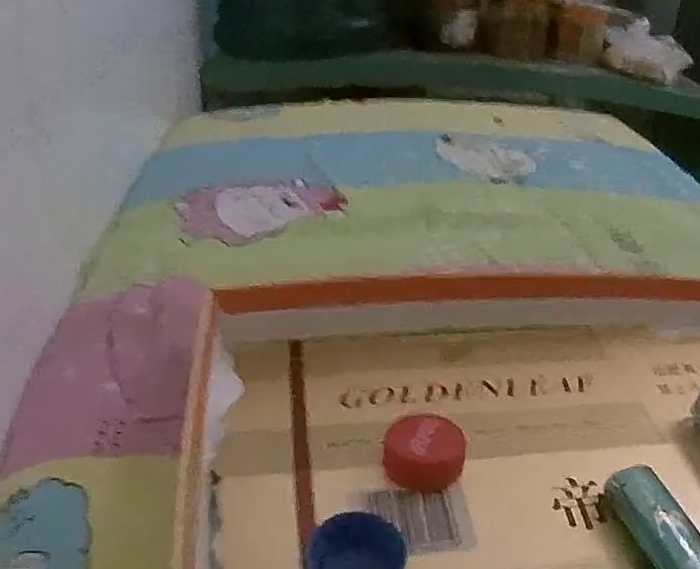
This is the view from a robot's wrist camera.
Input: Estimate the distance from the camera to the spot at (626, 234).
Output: Roughly 40.3 cm.
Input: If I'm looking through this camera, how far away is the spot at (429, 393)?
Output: Roughly 25.5 cm.
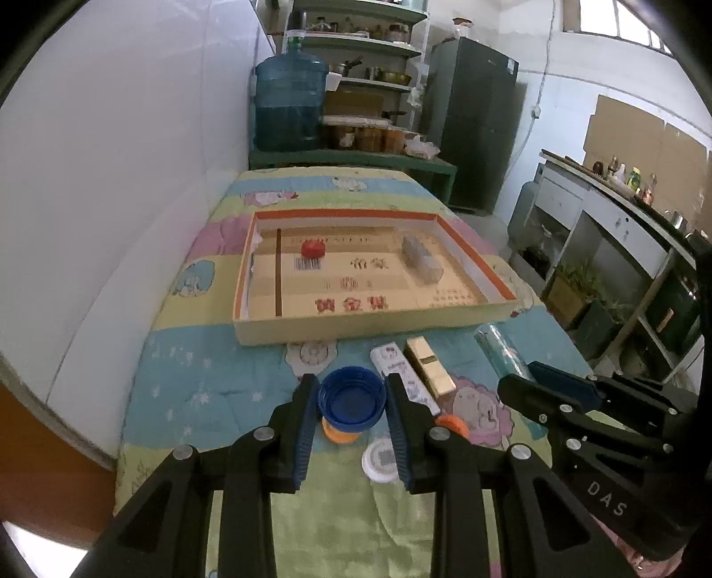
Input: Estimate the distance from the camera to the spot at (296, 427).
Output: Roughly 8.4 cm.
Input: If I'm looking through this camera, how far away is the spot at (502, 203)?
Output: Roughly 205.5 cm.
